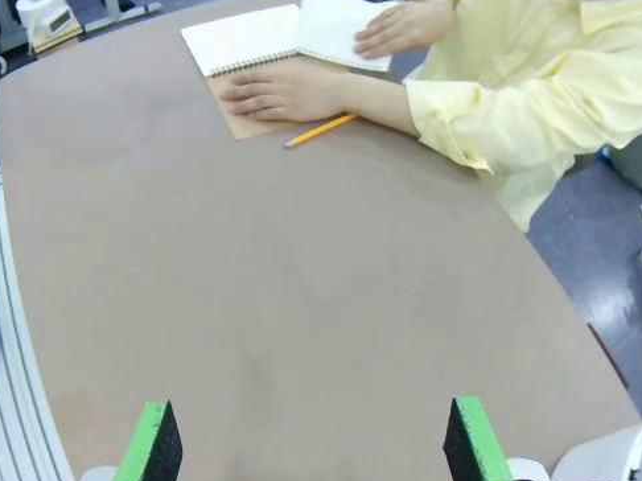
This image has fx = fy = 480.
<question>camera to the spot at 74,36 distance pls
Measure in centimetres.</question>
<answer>157.4 centimetres</answer>
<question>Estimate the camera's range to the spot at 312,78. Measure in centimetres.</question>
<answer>63.9 centimetres</answer>
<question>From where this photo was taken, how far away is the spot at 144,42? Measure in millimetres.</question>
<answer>718 millimetres</answer>
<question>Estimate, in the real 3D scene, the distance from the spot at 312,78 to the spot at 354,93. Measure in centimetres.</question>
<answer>6.3 centimetres</answer>
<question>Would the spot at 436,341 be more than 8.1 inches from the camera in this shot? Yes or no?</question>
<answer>Yes</answer>
